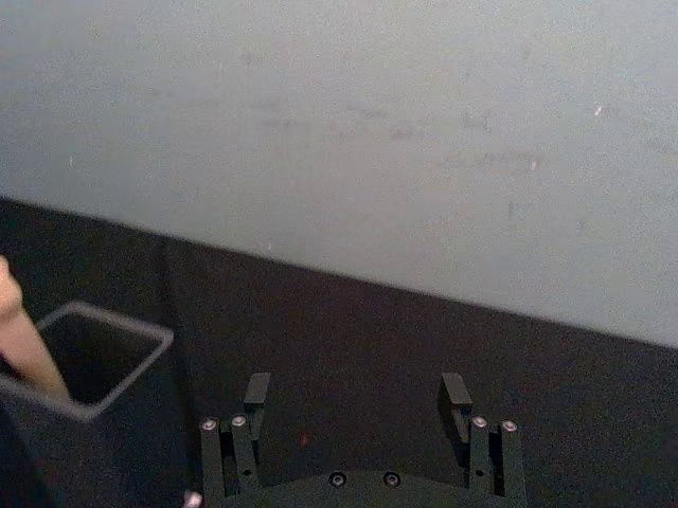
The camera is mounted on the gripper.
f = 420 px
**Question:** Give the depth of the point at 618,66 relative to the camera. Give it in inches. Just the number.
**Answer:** 12.5

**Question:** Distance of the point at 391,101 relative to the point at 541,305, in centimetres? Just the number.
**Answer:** 25.8

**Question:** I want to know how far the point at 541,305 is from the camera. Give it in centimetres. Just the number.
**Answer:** 43.1

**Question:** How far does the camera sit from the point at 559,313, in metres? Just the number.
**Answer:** 0.430

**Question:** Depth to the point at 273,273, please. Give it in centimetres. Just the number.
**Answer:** 47.2

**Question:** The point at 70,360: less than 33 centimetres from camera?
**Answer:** Yes.

